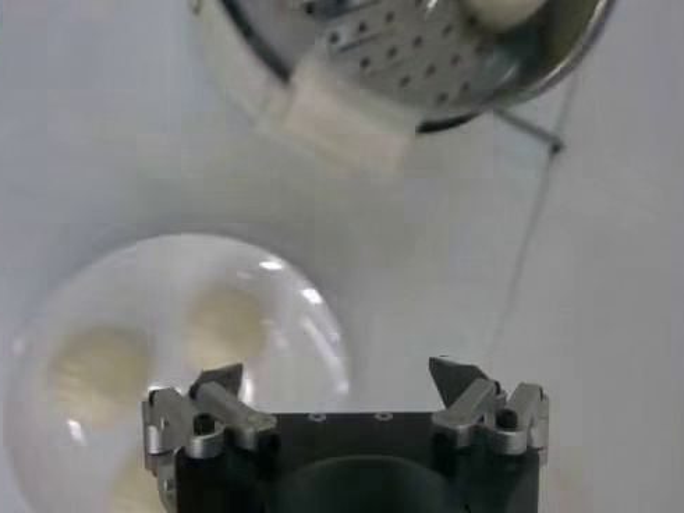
Question: Distance of the steamer at (426, 63) from the lens? Use m. (Use null if it's out of view.)
Answer: 0.354

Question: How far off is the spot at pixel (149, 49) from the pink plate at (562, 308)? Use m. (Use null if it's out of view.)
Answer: null

Question: Based on this photo, what's the distance between the spot at pixel (259, 350) and the spot at pixel (265, 361)? Use m.
Answer: 0.013

Question: What is the depth value of the plate at (289, 299)? Use m. (Use null if it's out of view.)
Answer: 0.449

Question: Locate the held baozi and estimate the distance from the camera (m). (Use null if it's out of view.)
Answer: null

